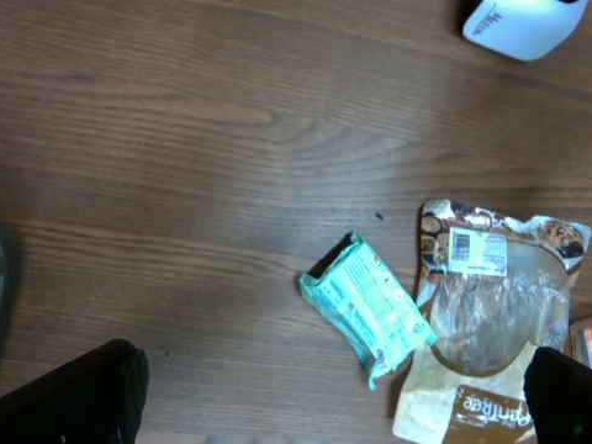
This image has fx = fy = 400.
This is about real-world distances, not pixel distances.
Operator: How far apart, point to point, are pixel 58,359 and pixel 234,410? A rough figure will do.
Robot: About 0.15 meters.
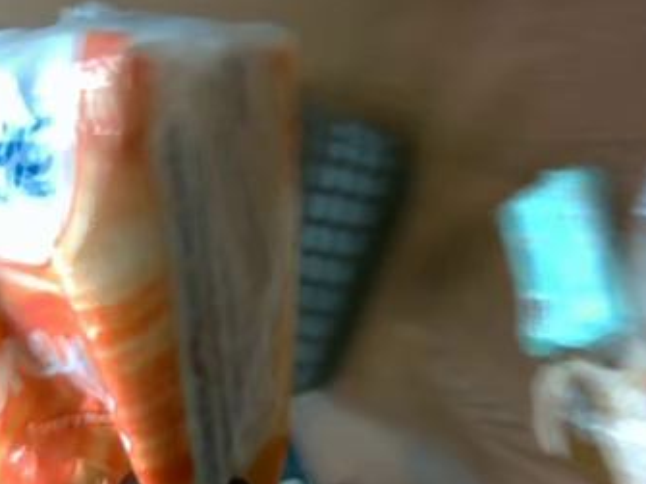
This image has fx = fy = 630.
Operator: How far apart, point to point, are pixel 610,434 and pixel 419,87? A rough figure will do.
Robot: About 0.53 meters.
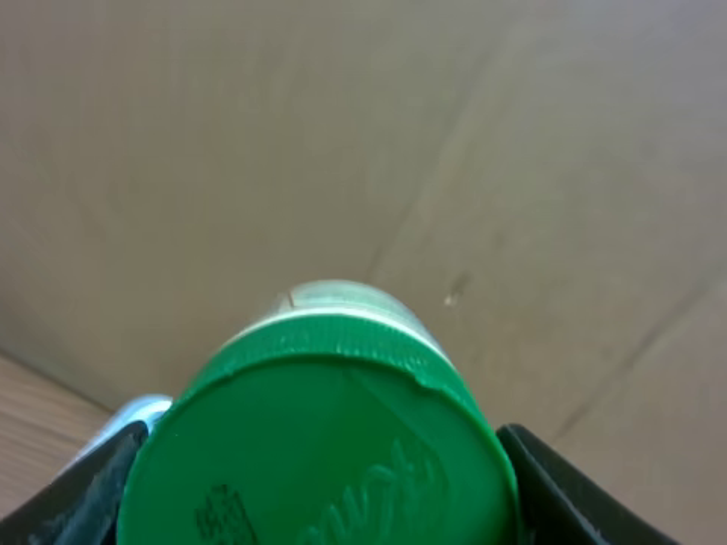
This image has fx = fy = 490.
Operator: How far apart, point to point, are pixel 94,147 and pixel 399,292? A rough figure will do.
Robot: About 0.20 meters.
